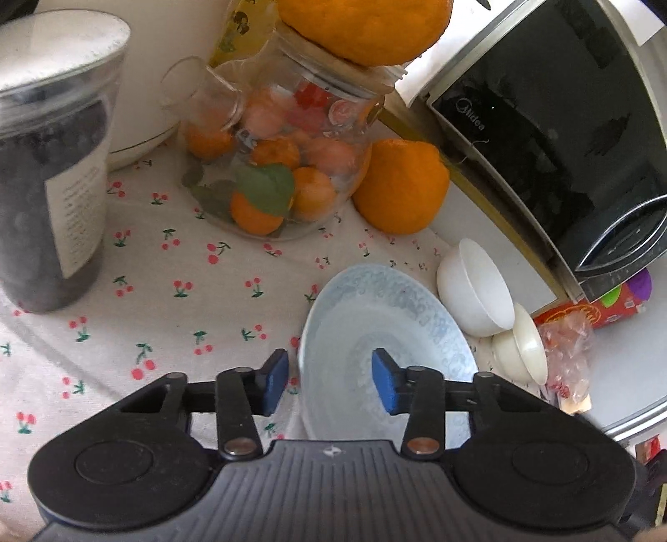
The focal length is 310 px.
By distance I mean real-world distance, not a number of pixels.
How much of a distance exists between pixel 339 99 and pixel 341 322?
0.138m

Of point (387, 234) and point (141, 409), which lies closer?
point (141, 409)

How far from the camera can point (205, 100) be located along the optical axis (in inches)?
4.75

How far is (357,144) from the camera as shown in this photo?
0.653 ft

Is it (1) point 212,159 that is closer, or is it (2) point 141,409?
(2) point 141,409

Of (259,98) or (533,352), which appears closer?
(259,98)

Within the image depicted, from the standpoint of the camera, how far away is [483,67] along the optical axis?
20.5 centimetres

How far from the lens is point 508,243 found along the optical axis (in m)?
0.404

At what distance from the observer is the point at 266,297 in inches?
7.34

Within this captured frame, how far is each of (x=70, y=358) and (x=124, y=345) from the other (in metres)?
0.031

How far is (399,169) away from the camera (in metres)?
0.257

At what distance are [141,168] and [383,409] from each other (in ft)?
0.761

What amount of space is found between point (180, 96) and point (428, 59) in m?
0.258

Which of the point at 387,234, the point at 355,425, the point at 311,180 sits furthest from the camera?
the point at 387,234

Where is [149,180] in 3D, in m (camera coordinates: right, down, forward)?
(-0.121, -0.069, 0.174)

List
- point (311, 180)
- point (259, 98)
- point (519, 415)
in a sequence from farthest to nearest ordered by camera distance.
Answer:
point (311, 180)
point (259, 98)
point (519, 415)

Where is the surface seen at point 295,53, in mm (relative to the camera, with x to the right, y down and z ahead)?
(-18, -117, 125)

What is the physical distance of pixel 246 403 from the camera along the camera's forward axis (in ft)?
0.255

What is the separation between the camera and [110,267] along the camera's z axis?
0.136m

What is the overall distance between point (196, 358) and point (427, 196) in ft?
0.751

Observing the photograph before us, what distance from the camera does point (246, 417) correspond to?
0.233 ft

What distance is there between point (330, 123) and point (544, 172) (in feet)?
0.867

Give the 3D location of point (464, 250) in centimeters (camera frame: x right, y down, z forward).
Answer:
(14.7, -3.7, 31.7)
